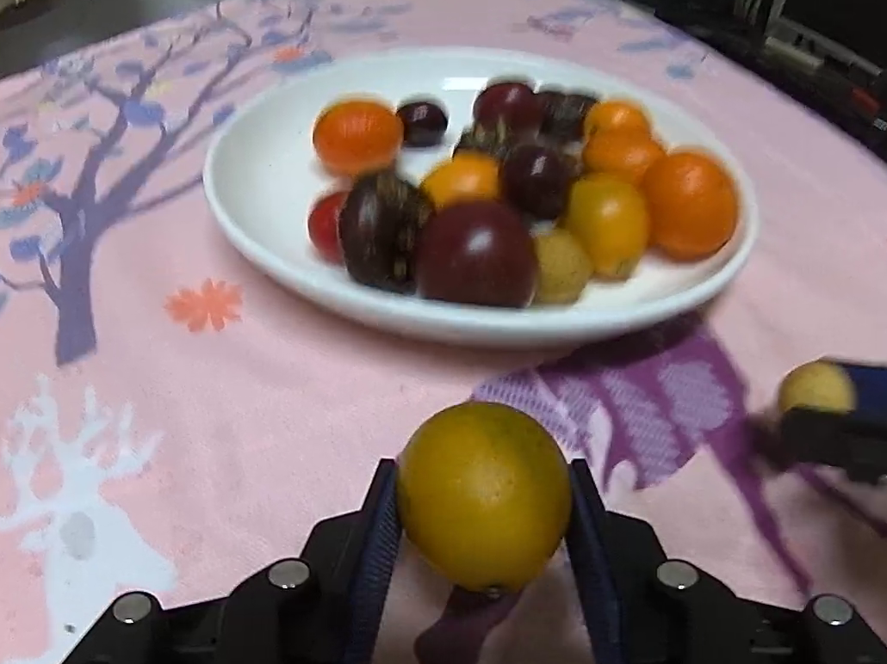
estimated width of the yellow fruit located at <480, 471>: 3.4cm
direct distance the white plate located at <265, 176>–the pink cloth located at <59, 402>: 13.9cm
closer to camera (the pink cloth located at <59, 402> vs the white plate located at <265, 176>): The pink cloth
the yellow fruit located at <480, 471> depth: 9.3cm
